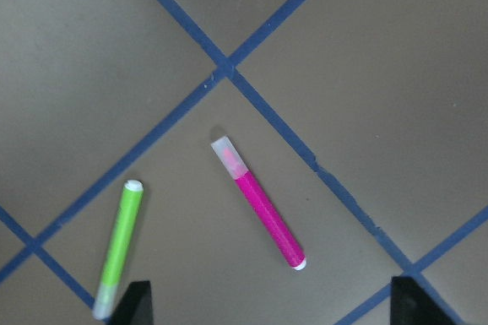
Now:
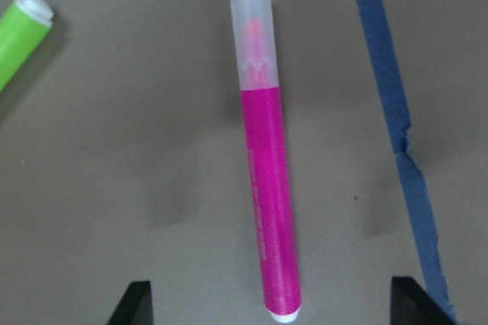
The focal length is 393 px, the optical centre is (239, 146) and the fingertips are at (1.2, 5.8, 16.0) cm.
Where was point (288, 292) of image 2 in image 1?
[296, 254]
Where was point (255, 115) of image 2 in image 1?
[244, 188]
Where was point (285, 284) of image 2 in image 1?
[292, 252]
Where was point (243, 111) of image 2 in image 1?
[240, 190]
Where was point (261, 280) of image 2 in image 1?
[283, 254]
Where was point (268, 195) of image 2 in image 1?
[265, 216]
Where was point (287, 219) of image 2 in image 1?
[280, 222]
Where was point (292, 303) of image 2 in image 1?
[300, 258]
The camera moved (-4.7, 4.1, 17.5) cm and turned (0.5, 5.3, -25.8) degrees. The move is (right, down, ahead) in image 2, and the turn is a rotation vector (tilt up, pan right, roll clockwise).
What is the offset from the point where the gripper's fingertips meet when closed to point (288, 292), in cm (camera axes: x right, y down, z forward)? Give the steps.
Same point in image 1: (296, 254)
Lens distortion: small
Without the rotation = (296, 254) rotated by (-0.5, -5.3, 25.8) degrees = (207, 263)
Shift in x = 207 − 288 = -81 px
Pixels from centre = 207 − 239 = -32 px
Depth = (focal length × move right − pixels from centre × move ahead) ÷ shift = (393 × (-4.7) − (-32) × 17.5) ÷ (-81) = (-1847.1 − (-560)) ÷ (-81) = -1287.1 ÷ (-81) = 15.9 cm
Right of the camera = (x − centre x) × depth ÷ focal length = (288 − 239) × 15.9 ÷ 393 = 2.0 cm
Down from the camera = (y − centre y) × depth ÷ focal length = (292 − 146) × 15.9 ÷ 393 = 5.9 cm
From the fingertips = (right, down, depth) − fingertips = (2.0, 5.9, 15.9) − (1.2, 5.8, 16.0) = (0.8, 0.1, -0.1) cm
Between the fingers? yes
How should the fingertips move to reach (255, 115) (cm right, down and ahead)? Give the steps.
Same point in image 1: (244, 188)
Lens distortion: small
Without the rotation = (244, 188) rotated by (-0.5, -5.3, 25.8) degrees = (189, 181)
Shift in x = 189 − 255 = -66 px
Pixels from centre = 189 − 239 = -50 px
Depth = (focal length × move right − pixels from centre × move ahead) ÷ shift = (393 × (-4.7) − (-50) × 17.5) ÷ (-66) = (-1847.1 − (-875)) ÷ (-66) = -972.1 ÷ (-66) = 14.7 cm
Right of the camera = (x − centre x) × depth ÷ focal length = (255 − 239) × 14.7 ÷ 393 = 0.6 cm
Down from the camera = (y − centre y) × depth ÷ focal length = (115 − 146) × 14.7 ÷ 393 = -1.2 cm
From the fingertips = (right, down, depth) − fingertips = (0.6, -1.2, 14.7) − (1.2, 5.8, 16.0) = (-0.6, -7.0, -1.3) cm
Between the fingers? no
